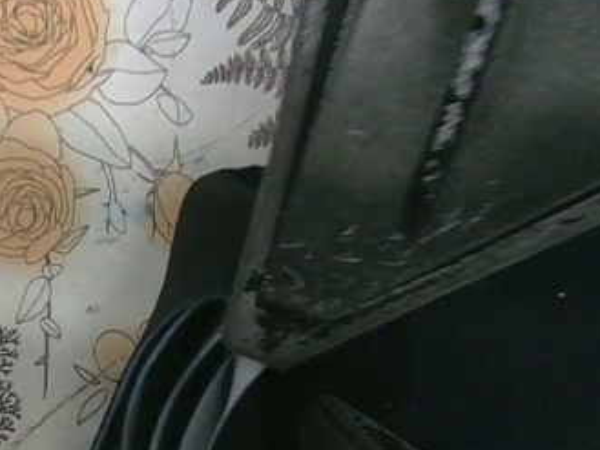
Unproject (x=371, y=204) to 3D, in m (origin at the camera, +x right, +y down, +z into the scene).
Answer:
(0.010, -0.003, 0.124)

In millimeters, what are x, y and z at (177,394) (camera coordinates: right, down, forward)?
(-23, 32, 147)

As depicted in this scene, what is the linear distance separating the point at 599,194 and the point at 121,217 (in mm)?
109

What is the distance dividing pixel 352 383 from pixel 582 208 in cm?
8.2

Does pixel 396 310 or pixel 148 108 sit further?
pixel 148 108

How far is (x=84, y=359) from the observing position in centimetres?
17.9

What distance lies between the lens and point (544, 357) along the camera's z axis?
21.2 cm

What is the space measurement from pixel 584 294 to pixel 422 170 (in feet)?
0.377

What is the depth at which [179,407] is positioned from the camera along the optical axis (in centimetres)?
14.5

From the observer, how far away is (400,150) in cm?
12.1

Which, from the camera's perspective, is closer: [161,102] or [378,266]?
[378,266]

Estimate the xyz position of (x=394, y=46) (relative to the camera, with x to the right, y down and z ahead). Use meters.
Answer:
(0.012, -0.024, 0.118)

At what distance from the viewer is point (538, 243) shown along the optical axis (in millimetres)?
117

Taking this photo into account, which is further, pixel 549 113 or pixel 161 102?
pixel 161 102

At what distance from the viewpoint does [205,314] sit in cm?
15.4

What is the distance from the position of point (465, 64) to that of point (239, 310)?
50 mm

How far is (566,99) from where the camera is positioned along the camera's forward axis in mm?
114

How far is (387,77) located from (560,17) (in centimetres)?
2.2

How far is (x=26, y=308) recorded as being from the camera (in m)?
0.173

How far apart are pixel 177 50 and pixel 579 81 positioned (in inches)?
4.33

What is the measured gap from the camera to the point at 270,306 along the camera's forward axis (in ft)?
0.430
